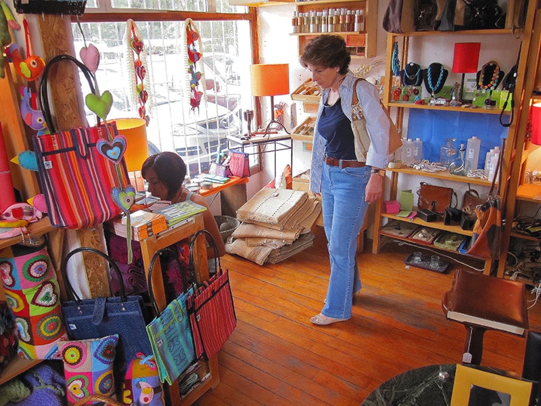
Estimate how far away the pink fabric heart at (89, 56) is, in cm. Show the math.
Endpoints: (91, 43), (91, 71)
True size: about 10.1 cm
Size in the image = 71 - 43 = 28 px
Focal length: about 480 px
Distance = focal length * true size / size in the image = 480 * 10.1 / 28 = 173.1 cm
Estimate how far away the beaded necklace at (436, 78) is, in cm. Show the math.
Endpoints: (436, 62), (434, 95)
True size: about 23.3 cm
Size in the image = sqrt((436 - 434)^2 + (95 - 62)^2) = 33 px
Distance = focal length * true size / size in the image = 480 * 23.3 / 33 = 338.9 cm
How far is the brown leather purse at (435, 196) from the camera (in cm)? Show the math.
Endpoints: (417, 194), (457, 202)
True size: about 30.1 cm
Size in the image = sqrt((457 - 417)^2 + (202 - 194)^2) = 41 px
Distance = focal length * true size / size in the image = 480 * 30.1 / 41 = 352.4 cm
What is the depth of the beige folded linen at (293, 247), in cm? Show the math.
Endpoints: (266, 263), (314, 235)
True size: about 42.5 cm
Size in the image = sqrt((314 - 266)^2 + (263 - 235)^2) = 56 px
Distance = focal length * true size / size in the image = 480 * 42.5 / 56 = 364.3 cm
